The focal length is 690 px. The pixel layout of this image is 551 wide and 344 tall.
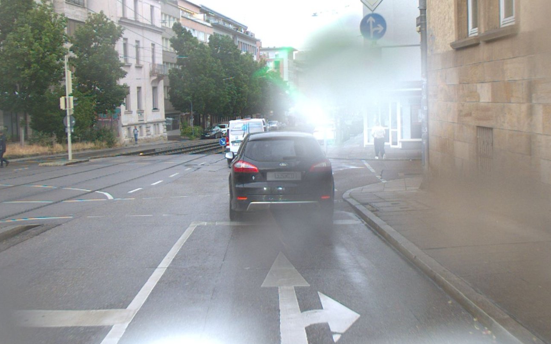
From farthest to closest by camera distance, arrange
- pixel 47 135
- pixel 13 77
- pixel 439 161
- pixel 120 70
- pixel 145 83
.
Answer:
pixel 145 83
pixel 120 70
pixel 47 135
pixel 13 77
pixel 439 161

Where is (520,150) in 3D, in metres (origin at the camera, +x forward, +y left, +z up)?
(9.87, -3.51, 0.29)

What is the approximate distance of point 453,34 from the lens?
42.8 feet

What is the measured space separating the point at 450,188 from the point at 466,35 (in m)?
2.92

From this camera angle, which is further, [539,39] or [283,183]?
[283,183]

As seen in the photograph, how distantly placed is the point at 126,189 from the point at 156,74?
5157 cm

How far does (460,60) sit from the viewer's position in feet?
41.0

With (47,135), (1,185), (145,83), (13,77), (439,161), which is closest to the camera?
(439,161)

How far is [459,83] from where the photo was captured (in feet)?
42.1

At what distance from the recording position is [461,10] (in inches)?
494

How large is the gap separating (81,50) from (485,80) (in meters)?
47.7

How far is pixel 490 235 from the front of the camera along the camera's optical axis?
29.0 ft

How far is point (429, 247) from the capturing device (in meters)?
8.26

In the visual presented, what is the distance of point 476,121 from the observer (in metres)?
11.8

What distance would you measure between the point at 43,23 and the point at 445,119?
3649cm

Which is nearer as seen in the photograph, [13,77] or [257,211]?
[257,211]

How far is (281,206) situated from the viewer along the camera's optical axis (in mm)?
10898

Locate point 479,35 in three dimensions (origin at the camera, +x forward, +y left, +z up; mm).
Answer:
(11234, -3361, 2134)

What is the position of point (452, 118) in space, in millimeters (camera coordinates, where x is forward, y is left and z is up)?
(13457, -3455, 995)

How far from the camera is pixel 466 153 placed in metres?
12.5

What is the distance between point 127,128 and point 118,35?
35.2 feet

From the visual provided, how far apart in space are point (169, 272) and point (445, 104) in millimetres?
8070

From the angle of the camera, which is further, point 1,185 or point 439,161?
point 1,185
